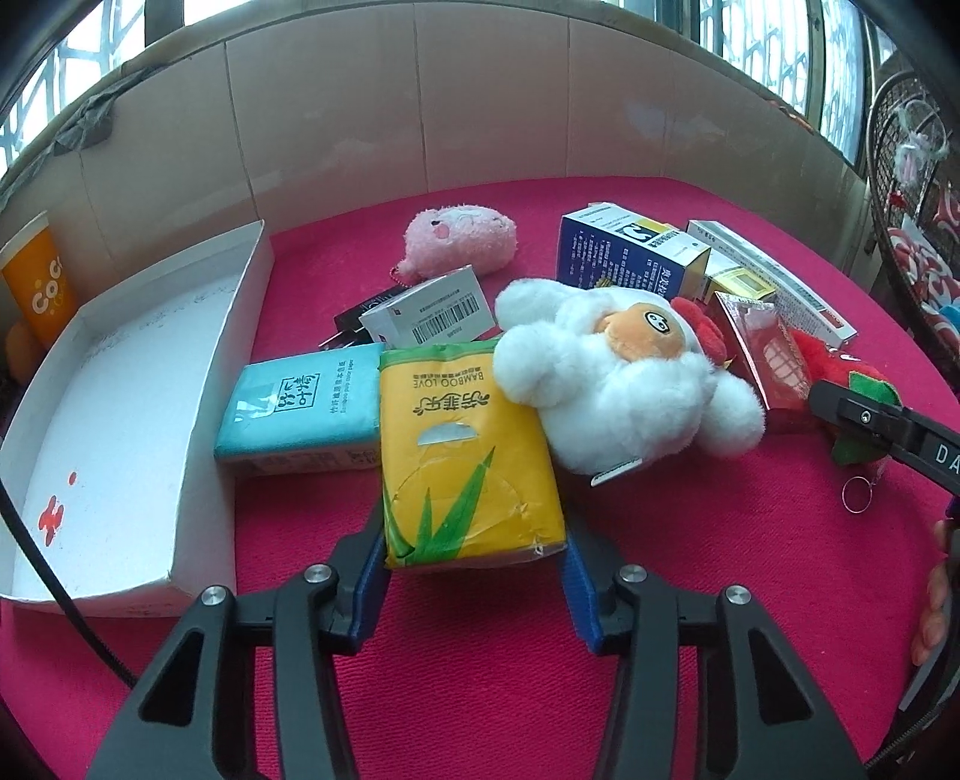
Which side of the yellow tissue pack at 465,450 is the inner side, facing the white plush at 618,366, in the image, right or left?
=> right
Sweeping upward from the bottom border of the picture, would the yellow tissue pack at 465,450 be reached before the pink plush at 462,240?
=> yes
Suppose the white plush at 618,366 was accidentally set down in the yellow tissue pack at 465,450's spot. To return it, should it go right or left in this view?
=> right
